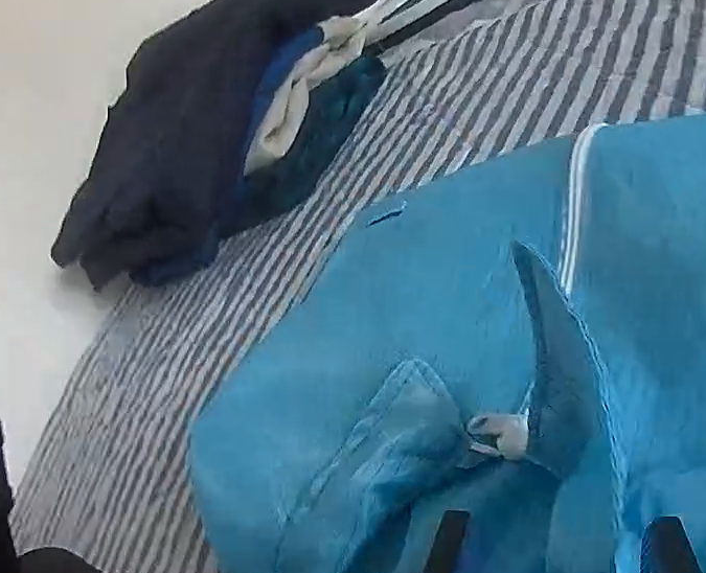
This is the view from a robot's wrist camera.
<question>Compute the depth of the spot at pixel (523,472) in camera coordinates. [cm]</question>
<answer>Somewhere near 21 centimetres.</answer>
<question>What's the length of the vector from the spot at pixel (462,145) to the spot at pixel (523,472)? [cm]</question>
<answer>Approximately 32 centimetres.</answer>
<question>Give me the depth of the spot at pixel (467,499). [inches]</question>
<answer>It's 9 inches away.</answer>
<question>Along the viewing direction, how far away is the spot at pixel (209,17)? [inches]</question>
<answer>Around 28 inches.</answer>
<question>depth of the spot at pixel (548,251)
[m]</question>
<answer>Depth: 0.27 metres.</answer>
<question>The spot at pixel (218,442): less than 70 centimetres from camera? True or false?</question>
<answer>true</answer>
